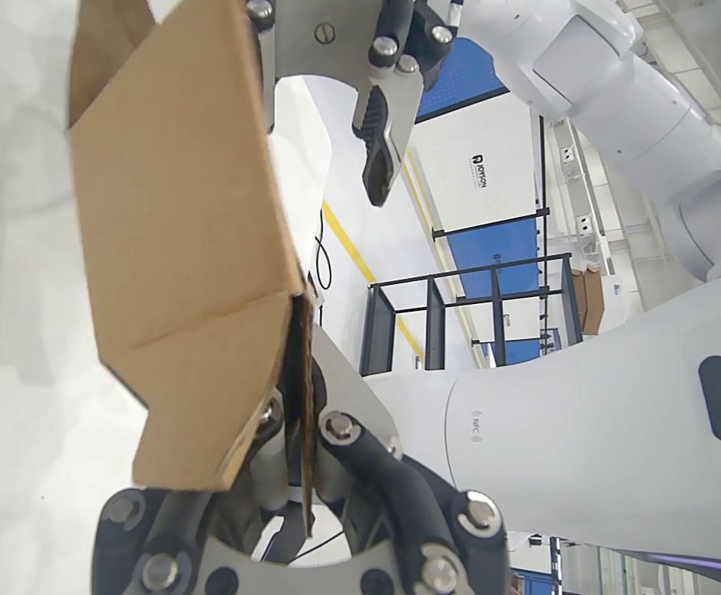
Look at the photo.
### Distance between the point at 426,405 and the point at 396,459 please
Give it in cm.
45

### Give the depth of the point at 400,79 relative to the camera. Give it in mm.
146

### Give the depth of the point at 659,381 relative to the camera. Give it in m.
0.35

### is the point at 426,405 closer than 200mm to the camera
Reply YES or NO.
NO.

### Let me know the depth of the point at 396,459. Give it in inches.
3

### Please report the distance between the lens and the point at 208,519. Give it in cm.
6

